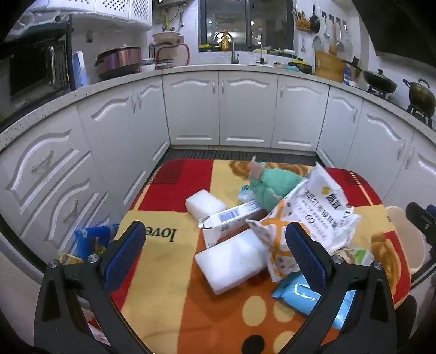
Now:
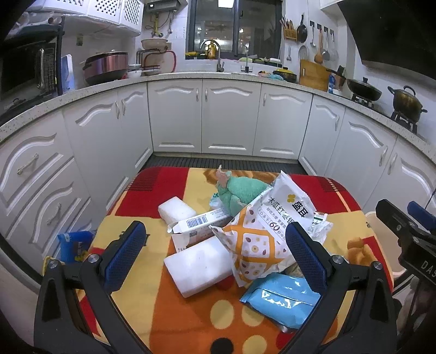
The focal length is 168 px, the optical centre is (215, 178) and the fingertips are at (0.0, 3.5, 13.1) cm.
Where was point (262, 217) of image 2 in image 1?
[298, 210]
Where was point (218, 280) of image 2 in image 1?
[252, 275]
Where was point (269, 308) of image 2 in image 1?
[302, 302]
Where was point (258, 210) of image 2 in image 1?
[294, 202]
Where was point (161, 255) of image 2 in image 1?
[190, 252]
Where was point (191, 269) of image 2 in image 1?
[224, 265]
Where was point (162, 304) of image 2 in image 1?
[191, 302]
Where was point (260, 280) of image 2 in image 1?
[293, 275]
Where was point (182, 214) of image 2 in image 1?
[212, 208]
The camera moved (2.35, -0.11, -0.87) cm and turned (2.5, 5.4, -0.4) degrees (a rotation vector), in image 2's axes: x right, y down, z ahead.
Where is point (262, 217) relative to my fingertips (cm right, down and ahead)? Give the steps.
In image 1: (298, 210)
Lens distortion: too large to triangulate
Estimated depth ≈ 19.0 cm
Right of the camera ≈ 5.6 cm
Down from the camera ≈ 4.7 cm
From the fingertips = (right, down, depth) - fingertips = (5.6, 4.7, 19.0) - (0.0, 3.5, 13.1) = (5.6, 1.2, 5.9) cm
Between the fingers? no
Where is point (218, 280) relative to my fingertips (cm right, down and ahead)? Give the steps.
In image 1: (252, 275)
Lens distortion: too large to triangulate
Estimated depth ≈ 18.7 cm
Right of the camera ≈ 0.4 cm
Down from the camera ≈ 13.1 cm
From the fingertips = (right, down, depth) - fingertips = (0.4, 13.1, 18.7) - (0.0, 3.5, 13.1) = (0.4, 9.6, 5.6) cm
Between the fingers? no
